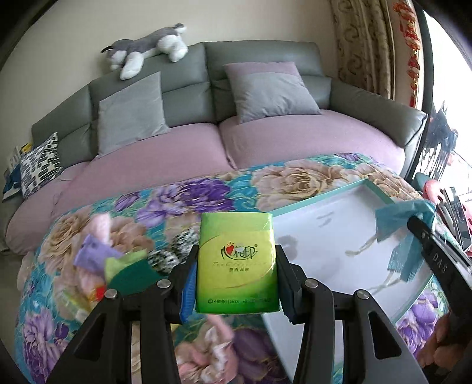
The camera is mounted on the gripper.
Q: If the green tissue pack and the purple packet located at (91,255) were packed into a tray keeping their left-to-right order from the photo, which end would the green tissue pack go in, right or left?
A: right
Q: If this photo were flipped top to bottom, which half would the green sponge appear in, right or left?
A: left
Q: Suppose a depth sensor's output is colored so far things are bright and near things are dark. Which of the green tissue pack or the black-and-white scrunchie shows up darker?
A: the green tissue pack
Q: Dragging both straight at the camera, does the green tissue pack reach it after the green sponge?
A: no
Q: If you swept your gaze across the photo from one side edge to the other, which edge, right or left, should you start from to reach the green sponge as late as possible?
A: right
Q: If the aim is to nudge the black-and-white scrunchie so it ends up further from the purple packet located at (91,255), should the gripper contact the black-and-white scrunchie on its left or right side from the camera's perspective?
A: left
